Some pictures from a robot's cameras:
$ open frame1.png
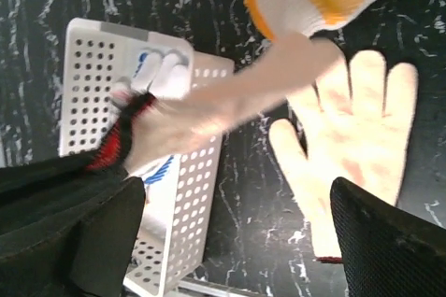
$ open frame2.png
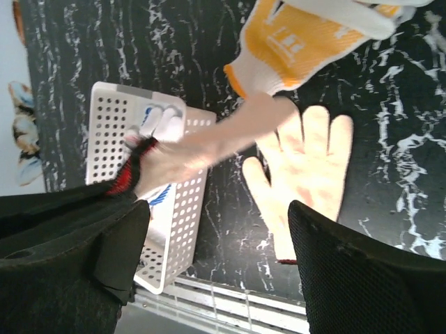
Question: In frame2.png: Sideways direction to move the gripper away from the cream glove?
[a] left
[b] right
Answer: a

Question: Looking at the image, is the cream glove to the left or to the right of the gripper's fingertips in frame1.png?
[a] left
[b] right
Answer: b

